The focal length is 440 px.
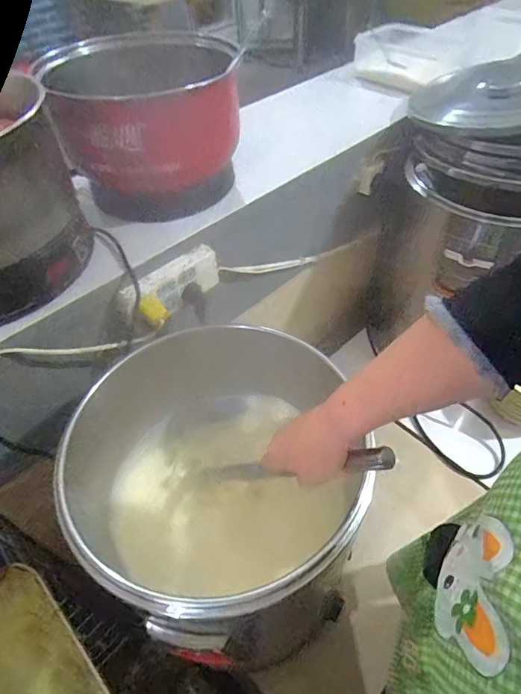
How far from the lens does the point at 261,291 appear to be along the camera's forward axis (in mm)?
1093

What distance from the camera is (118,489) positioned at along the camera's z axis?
0.668 metres

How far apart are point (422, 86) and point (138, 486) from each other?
104.0 cm

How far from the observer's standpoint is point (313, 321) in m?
1.101

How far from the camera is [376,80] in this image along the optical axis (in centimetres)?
107.4

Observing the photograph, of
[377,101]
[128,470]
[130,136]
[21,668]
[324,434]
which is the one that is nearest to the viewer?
[324,434]

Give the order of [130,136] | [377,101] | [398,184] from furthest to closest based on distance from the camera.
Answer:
[377,101], [398,184], [130,136]

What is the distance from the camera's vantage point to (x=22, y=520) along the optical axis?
0.747 meters

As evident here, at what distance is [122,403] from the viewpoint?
73.8 cm

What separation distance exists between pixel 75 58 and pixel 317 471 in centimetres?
70.3

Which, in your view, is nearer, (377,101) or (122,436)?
(122,436)

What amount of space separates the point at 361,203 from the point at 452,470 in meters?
0.649

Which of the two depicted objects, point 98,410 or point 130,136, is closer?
point 130,136

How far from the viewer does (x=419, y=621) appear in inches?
14.71

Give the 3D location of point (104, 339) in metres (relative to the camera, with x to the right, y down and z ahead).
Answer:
(-0.242, -0.012, 0.677)

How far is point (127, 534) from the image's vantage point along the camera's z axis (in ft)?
2.043

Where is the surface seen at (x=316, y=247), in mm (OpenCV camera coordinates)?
(138, -244, 1067)

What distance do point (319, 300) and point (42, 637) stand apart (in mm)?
849

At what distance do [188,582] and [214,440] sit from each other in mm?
229

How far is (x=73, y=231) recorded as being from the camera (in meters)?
0.621

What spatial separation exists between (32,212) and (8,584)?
48.5 cm

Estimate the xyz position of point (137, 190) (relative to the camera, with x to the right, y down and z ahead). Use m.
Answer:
(-0.192, -0.244, 0.680)

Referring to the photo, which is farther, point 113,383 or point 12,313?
point 113,383
